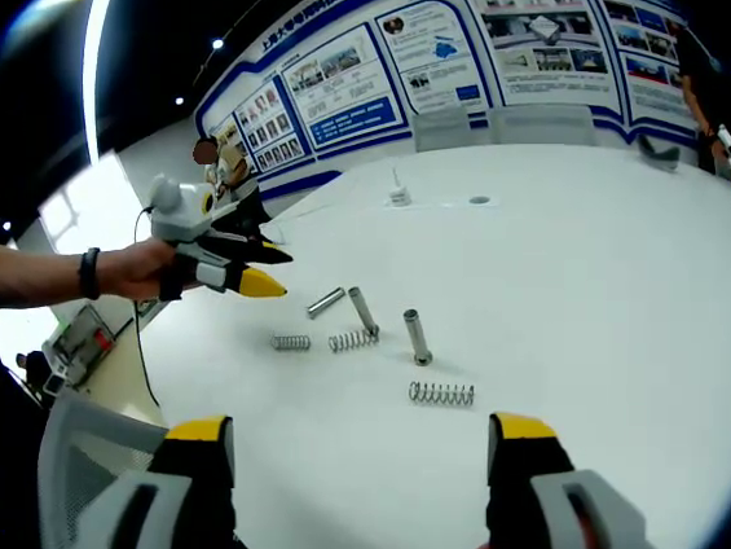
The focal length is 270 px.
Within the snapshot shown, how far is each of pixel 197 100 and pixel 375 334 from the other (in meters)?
5.018

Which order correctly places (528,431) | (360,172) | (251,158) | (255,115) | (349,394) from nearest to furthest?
1. (528,431)
2. (349,394)
3. (360,172)
4. (255,115)
5. (251,158)

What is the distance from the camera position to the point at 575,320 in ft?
0.653

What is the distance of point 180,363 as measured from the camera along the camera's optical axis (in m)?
0.359

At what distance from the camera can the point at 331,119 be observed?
2.419 m

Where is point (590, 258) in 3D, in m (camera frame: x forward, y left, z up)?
(0.251, -0.278, 0.025)

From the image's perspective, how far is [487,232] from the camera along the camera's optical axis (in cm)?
37.5

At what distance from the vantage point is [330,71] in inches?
80.33

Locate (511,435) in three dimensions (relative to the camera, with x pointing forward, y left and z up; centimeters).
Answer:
(8.1, -5.8, -6.2)

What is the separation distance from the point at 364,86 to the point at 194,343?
243.5 centimetres

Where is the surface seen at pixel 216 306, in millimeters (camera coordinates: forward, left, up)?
(484, 297, -60)

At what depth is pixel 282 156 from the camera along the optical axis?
10.145ft

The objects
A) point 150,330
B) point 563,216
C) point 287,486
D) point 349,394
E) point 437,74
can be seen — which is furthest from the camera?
point 437,74

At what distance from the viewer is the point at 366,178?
0.926 m

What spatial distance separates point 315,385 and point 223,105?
4286 millimetres

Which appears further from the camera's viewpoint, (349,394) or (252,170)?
(252,170)

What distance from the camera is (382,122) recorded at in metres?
2.184

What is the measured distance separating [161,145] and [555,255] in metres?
5.103

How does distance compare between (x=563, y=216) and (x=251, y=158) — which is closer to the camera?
(x=563, y=216)

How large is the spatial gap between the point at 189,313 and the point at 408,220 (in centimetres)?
50.1

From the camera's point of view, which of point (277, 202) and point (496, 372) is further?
point (277, 202)

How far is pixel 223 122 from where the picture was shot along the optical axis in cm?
322.6

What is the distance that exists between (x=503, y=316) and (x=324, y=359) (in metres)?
0.189
